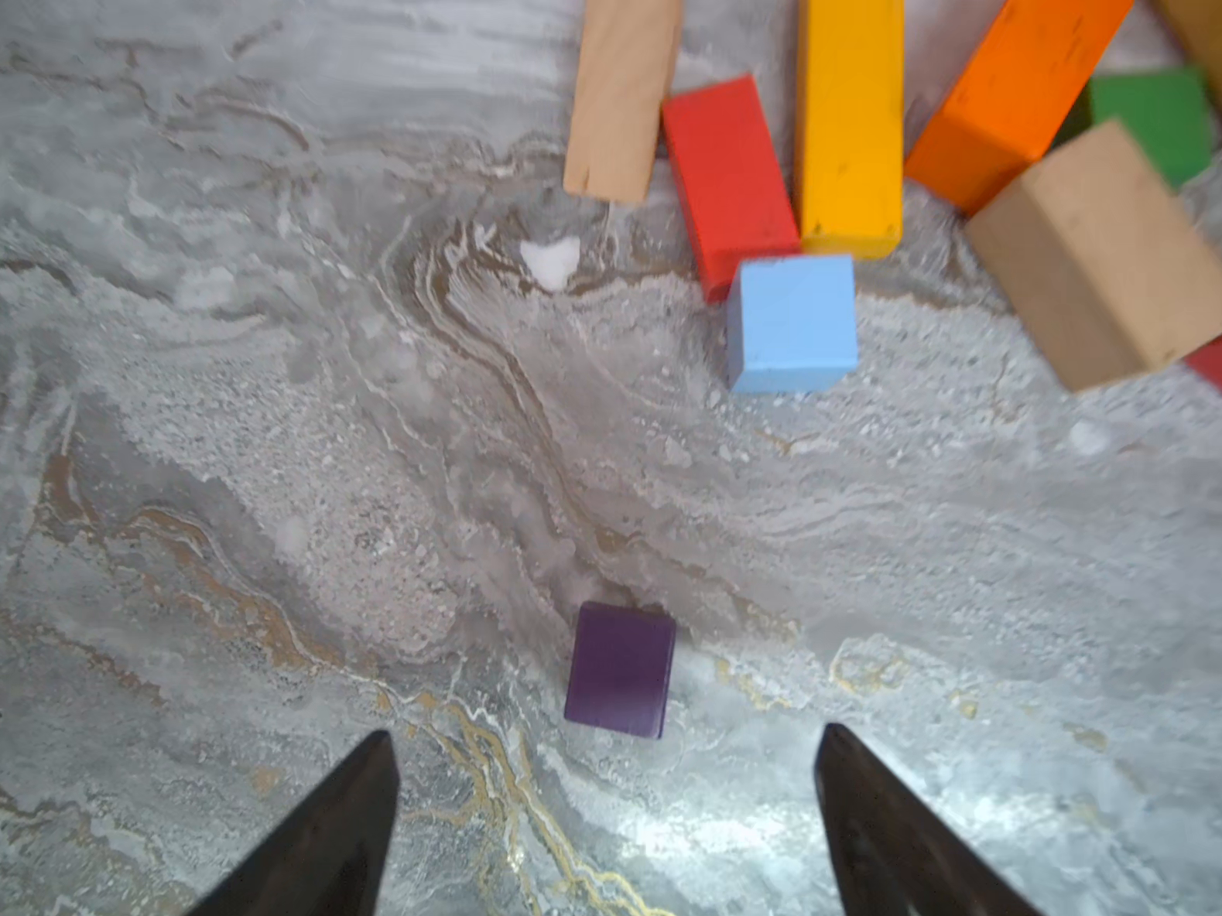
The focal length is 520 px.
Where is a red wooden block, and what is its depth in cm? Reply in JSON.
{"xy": [730, 182], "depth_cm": 16.1}
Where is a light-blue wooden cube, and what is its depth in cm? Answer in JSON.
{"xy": [792, 307], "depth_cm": 14.1}
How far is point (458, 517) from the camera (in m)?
0.17
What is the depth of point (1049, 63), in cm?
14.1
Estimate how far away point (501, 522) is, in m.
0.17
